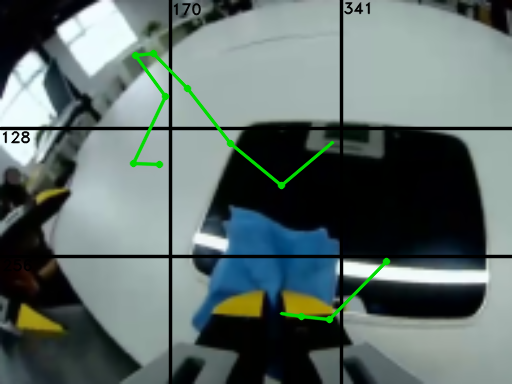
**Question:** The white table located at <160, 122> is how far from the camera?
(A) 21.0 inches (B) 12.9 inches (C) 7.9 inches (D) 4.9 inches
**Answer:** (B)

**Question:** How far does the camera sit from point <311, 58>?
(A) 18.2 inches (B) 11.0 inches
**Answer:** (B)

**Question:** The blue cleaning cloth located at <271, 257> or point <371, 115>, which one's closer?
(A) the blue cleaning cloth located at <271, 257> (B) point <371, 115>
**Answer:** (A)

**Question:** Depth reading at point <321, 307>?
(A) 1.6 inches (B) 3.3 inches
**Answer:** (B)

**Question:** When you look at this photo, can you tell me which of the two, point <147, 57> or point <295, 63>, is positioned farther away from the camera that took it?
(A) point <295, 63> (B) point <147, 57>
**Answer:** (B)

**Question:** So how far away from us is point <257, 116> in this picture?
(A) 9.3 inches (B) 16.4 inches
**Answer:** (A)

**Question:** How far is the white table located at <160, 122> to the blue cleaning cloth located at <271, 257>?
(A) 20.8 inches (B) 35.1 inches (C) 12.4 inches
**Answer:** (C)

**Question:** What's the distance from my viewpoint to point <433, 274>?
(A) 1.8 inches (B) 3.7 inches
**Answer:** (B)

